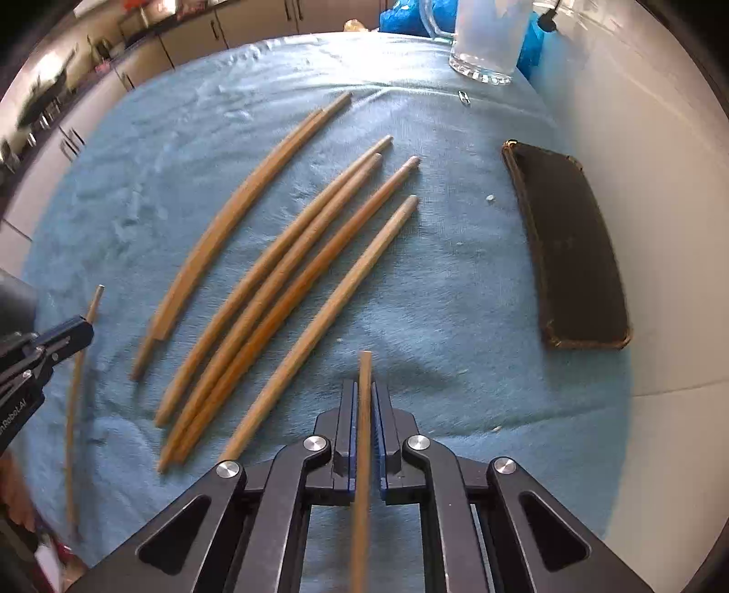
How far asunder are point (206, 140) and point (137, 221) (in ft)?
0.307

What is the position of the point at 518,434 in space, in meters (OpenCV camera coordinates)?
(0.084, 0.063, 0.121)

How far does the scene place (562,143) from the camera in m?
0.181

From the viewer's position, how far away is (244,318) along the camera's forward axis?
13.7cm

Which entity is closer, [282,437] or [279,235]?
[282,437]

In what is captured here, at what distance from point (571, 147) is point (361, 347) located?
282mm

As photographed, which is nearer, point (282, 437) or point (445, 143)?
point (282, 437)

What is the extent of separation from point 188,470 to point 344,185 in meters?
0.193

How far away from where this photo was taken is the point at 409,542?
106mm

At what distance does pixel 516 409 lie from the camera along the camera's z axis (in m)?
0.125

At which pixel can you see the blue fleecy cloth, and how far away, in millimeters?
(455,297), 143 millimeters

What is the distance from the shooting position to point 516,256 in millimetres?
149

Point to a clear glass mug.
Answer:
[487,41]

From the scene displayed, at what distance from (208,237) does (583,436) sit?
0.862 ft

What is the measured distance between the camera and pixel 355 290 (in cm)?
14.5

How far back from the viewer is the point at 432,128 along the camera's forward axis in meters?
0.180

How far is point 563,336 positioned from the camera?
0.417ft

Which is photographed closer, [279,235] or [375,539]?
[375,539]

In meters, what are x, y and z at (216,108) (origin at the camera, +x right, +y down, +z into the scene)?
(-0.149, -0.215, 0.203)

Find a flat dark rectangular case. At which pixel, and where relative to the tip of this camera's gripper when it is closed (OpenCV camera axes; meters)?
(569, 246), offset (0.136, -0.081, 0.012)
